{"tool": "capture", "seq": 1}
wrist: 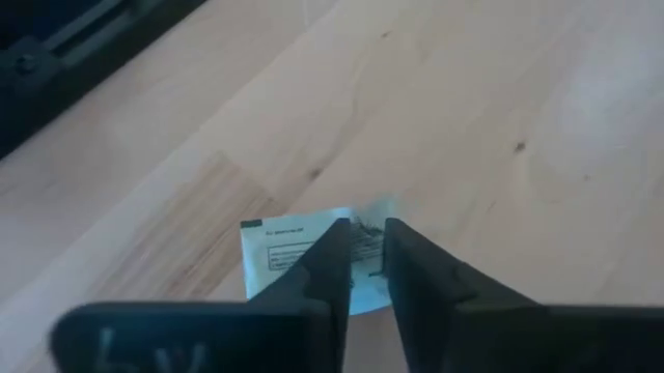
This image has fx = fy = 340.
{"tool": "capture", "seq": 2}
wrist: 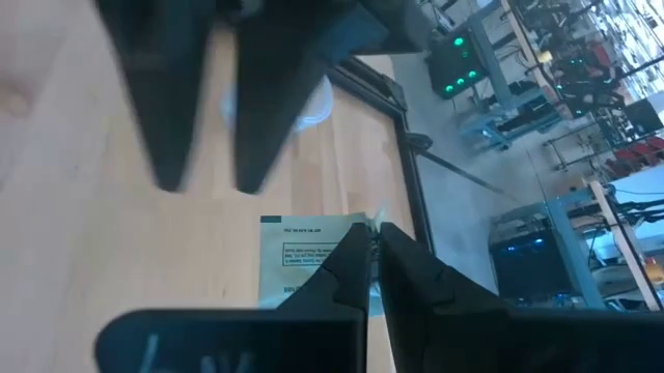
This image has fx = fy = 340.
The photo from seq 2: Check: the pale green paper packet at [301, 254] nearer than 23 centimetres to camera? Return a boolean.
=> true
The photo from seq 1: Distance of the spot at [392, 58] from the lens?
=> 13 centimetres
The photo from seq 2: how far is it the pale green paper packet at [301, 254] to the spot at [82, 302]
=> 20 centimetres
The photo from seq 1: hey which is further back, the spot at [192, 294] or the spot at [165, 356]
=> the spot at [192, 294]
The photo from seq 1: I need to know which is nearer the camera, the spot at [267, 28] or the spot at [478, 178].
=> the spot at [478, 178]
